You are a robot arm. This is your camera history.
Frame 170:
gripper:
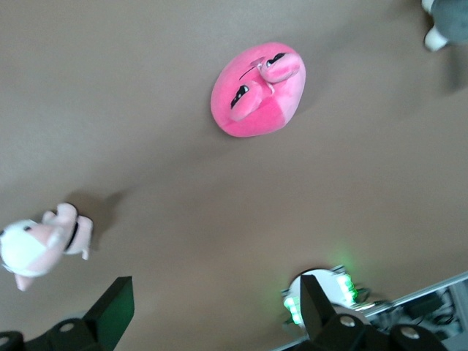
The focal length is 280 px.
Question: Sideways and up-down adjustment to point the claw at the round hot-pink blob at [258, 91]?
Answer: 1.8 inches right, 6.1 inches up

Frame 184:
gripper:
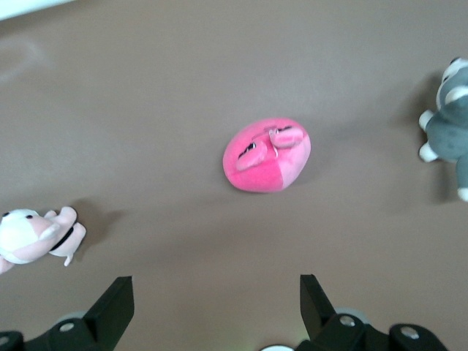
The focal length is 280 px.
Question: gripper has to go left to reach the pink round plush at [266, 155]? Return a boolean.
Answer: false

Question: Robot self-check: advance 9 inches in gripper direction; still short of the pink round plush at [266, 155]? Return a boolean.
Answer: true

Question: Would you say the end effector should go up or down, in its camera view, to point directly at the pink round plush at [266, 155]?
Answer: up

